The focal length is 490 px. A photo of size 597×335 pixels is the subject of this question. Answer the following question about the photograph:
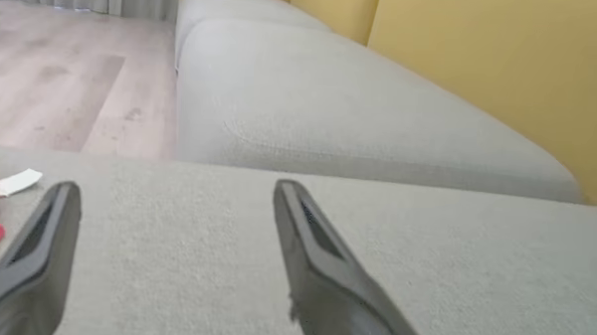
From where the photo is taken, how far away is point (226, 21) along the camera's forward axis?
1540 mm

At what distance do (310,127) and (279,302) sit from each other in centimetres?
45.3

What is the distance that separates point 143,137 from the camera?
4.708ft

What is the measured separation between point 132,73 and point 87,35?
763mm

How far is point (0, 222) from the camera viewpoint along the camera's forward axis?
0.947 ft

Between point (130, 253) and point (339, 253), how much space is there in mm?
234

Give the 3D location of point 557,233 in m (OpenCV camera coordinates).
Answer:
(0.217, 0.056, 0.481)

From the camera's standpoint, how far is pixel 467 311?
0.327 meters

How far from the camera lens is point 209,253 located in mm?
314

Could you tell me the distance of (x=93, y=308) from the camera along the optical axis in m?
0.245

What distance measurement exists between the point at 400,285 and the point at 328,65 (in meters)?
0.785

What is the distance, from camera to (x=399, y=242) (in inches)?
15.38

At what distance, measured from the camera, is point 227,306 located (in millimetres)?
275

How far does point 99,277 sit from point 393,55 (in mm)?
1407

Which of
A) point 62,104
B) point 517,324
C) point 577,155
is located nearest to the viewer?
point 517,324

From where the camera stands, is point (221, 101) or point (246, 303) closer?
point (246, 303)

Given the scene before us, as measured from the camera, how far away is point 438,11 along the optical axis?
1.364 metres

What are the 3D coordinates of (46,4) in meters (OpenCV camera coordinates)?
(-1.817, -1.209, 3.231)

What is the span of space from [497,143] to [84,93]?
4.521 ft

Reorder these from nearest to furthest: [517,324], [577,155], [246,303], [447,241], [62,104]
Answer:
[246,303] → [517,324] → [447,241] → [577,155] → [62,104]

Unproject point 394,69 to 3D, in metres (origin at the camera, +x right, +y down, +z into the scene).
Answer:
(0.220, -0.236, 1.245)

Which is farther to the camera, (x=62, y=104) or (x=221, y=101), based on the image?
(x=62, y=104)

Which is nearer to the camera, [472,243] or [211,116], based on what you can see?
[472,243]
